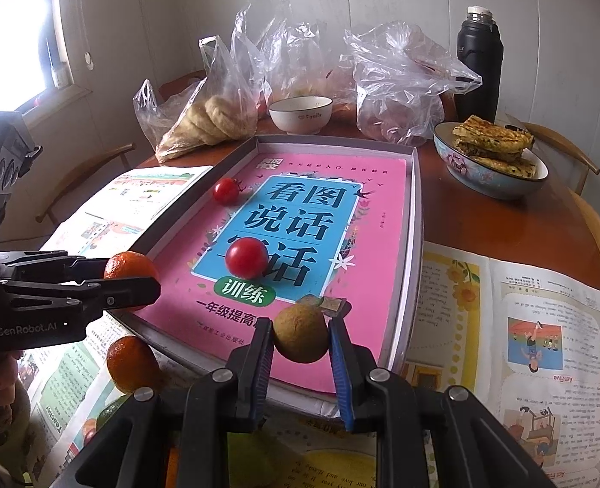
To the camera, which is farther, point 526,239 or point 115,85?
point 115,85

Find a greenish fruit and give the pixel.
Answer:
[110,414]

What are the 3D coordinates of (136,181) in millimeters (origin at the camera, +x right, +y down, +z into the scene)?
(-299, -118, 409)

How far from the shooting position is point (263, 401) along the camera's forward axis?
0.076 metres

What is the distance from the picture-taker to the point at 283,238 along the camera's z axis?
229mm

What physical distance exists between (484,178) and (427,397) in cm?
28.0

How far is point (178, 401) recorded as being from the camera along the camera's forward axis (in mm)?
65

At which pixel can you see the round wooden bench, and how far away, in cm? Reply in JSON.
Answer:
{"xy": [520, 222], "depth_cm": 23.3}

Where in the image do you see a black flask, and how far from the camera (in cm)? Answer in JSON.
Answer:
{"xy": [479, 64], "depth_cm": 32.9}

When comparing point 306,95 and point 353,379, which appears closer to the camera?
point 353,379

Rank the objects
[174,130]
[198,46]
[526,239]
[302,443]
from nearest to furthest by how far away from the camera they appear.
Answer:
1. [302,443]
2. [526,239]
3. [174,130]
4. [198,46]

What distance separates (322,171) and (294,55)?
268 millimetres

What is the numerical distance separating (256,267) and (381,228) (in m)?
0.115

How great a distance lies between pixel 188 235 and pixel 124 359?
5.81 inches

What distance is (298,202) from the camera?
0.885ft

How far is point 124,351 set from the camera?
127mm

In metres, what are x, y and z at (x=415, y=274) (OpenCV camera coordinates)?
(0.070, 0.018, 0.149)

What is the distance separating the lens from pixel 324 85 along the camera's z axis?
0.452m

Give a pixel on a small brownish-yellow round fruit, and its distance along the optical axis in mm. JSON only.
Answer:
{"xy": [301, 334], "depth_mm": 105}

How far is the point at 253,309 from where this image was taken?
179 mm

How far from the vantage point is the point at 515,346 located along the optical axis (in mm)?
136
